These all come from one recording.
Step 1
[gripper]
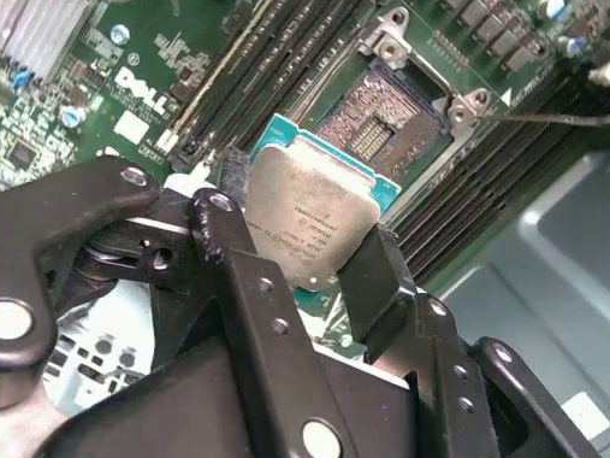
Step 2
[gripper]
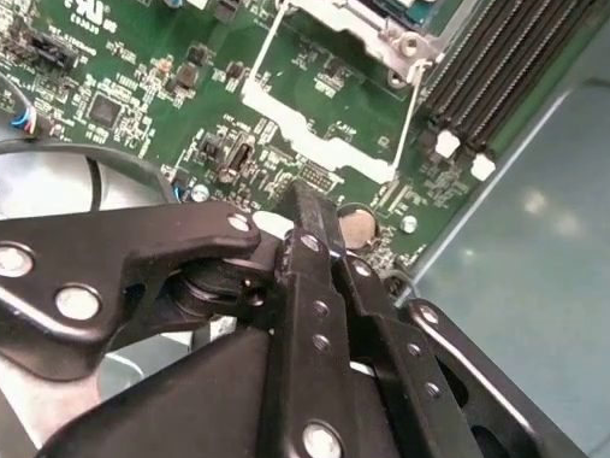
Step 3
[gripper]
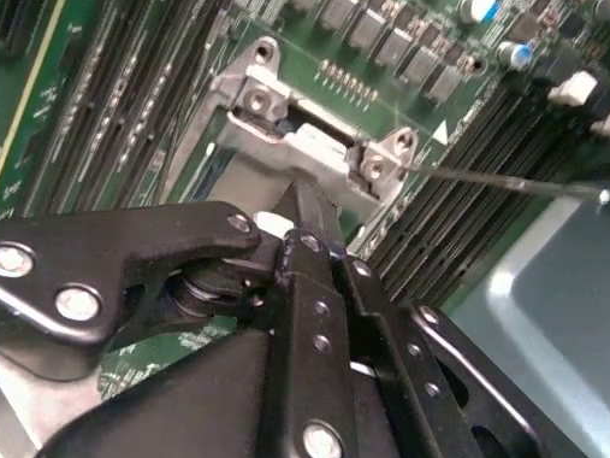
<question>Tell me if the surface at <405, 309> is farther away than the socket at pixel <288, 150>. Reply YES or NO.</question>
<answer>NO</answer>
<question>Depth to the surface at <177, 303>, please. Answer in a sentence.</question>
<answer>The depth is 4.2 inches.</answer>
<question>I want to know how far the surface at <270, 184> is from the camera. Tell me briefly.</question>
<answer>Roughly 6.4 inches from the viewpoint.</answer>
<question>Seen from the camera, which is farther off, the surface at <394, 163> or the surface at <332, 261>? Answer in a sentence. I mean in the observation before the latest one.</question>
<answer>The surface at <394, 163>, it's more distant.</answer>
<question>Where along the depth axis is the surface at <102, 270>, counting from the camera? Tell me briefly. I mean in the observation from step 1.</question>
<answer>About 3.8 inches.</answer>
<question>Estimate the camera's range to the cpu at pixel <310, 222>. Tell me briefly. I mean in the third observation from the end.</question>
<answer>Looks like 5.8 inches.</answer>
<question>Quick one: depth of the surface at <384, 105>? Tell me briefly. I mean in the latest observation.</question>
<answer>Roughly 6.4 inches.</answer>
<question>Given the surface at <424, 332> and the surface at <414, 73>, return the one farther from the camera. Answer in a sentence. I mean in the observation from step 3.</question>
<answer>The surface at <414, 73> is the farther one.</answer>
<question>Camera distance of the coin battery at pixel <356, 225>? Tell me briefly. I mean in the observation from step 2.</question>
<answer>Estimated at 9.0 inches.</answer>
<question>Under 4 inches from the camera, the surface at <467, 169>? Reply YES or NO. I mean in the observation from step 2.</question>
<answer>NO</answer>
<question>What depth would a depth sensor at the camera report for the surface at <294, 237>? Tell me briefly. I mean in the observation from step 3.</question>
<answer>Depth: 4.8 inches.</answer>
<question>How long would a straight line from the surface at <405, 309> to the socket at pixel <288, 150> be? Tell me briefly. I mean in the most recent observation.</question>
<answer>Looks like 2.6 inches.</answer>
